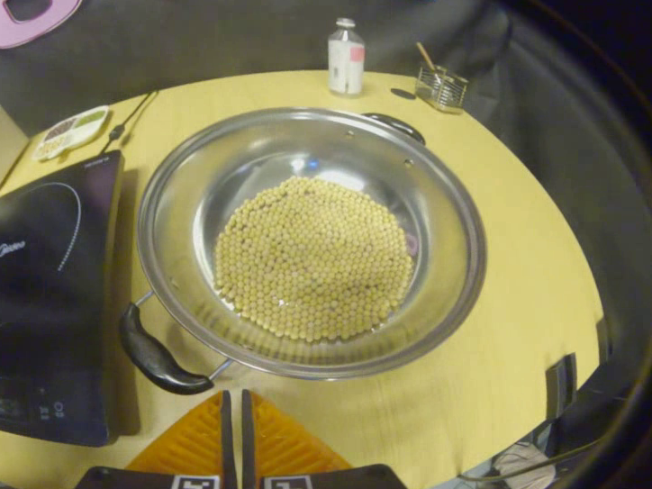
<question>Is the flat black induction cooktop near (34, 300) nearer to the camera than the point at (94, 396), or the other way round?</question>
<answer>In this photo, of the point at (94, 396) and the flat black induction cooktop near (34, 300), the one closer to the camera is the point at (94, 396).</answer>
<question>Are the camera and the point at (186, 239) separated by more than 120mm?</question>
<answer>yep</answer>
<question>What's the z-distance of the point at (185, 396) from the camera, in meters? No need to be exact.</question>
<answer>The distance from the camera to the point at (185, 396) is 0.17m.</answer>
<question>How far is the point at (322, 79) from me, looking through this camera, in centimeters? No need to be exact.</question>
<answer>Measured from the camera, the point at (322, 79) is 53cm away.</answer>
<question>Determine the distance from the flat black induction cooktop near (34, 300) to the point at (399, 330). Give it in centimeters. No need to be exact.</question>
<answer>The actual distance between the flat black induction cooktop near (34, 300) and the point at (399, 330) is close to 30cm.</answer>
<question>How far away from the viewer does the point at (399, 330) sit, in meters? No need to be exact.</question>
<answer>The camera sees the point at (399, 330) at a depth of 0.21m.</answer>
